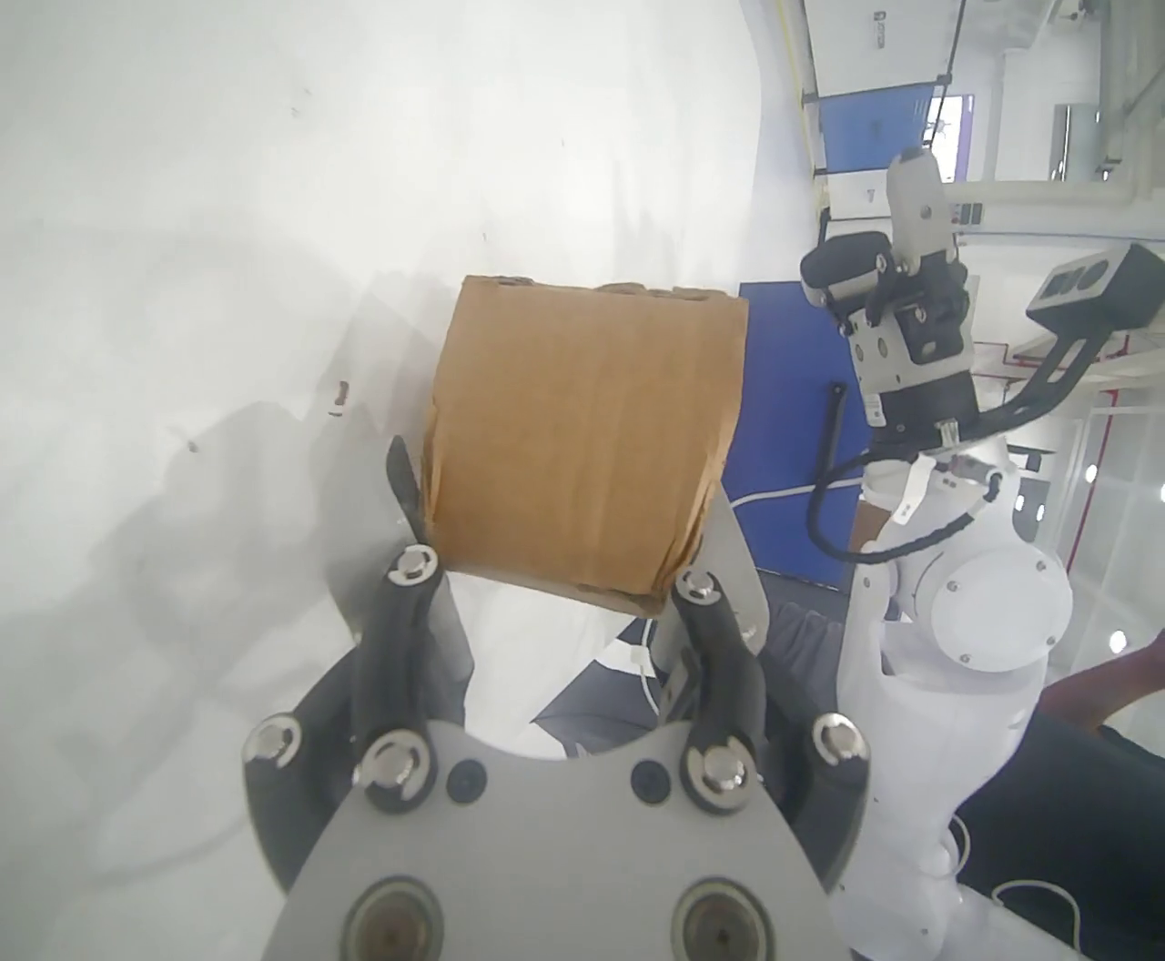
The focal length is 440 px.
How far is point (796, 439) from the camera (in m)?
0.58
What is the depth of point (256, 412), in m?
0.12
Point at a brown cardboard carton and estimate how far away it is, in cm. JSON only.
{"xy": [584, 440], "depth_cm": 11.2}
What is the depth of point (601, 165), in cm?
24.0
